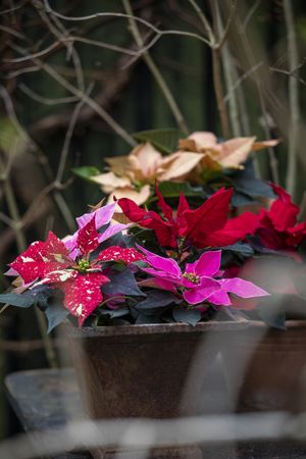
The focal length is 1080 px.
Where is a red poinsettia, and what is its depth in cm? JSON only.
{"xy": [192, 221], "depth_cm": 137.4}
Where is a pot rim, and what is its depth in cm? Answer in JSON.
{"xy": [156, 328], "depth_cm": 131.4}
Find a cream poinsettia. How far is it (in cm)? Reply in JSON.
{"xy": [144, 171], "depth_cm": 172.0}
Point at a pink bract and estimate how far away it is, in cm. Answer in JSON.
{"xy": [200, 278], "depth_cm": 133.8}
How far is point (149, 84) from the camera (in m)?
2.481
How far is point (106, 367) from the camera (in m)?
1.350
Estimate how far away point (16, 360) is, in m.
2.454
